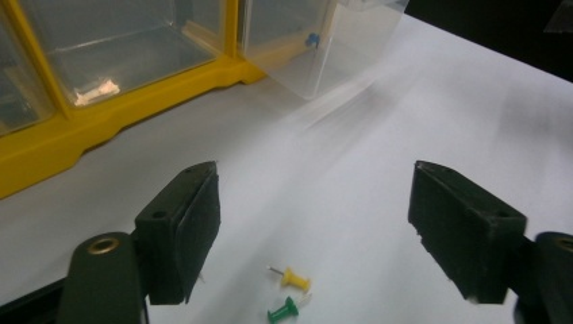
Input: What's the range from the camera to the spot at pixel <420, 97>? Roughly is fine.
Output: The distance between the lens and the spot at pixel <420, 97> is 0.30 m.
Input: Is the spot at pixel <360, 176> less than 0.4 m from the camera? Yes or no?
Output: Yes
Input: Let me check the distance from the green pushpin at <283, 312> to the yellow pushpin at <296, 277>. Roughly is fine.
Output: The distance from the green pushpin at <283, 312> to the yellow pushpin at <296, 277> is 0.02 m.
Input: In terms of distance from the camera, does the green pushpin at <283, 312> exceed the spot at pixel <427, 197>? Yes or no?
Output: Yes
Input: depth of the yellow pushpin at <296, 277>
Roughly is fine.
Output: The camera sees the yellow pushpin at <296, 277> at a depth of 0.15 m.
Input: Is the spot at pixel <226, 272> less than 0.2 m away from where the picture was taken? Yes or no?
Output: Yes
